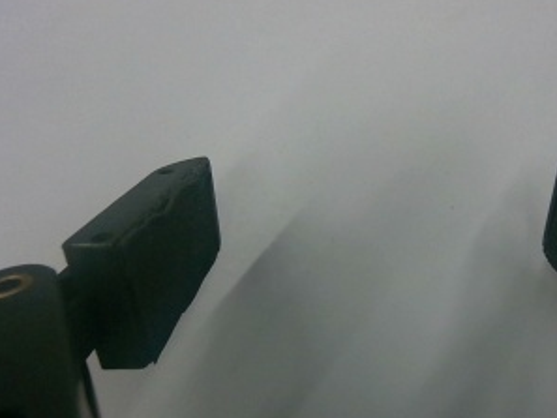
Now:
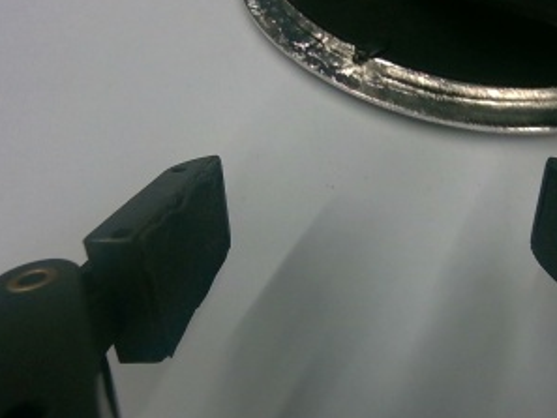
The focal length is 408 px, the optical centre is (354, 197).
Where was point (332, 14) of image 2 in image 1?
out of view
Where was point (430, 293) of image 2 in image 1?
out of view
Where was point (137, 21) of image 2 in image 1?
out of view
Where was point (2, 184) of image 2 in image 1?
out of view
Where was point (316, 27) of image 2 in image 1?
out of view
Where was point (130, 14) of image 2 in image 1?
out of view
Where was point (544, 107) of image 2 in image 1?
out of view
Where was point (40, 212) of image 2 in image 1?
out of view
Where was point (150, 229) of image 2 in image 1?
on the gripper
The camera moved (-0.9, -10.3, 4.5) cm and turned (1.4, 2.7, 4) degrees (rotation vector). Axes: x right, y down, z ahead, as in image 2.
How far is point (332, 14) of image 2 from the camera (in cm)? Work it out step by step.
Match in image 1: out of view, so can't triangulate
Depth ~ 15.3 cm
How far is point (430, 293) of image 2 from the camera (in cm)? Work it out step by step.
Match in image 1: out of view, so can't triangulate
Depth ~ 11.3 cm
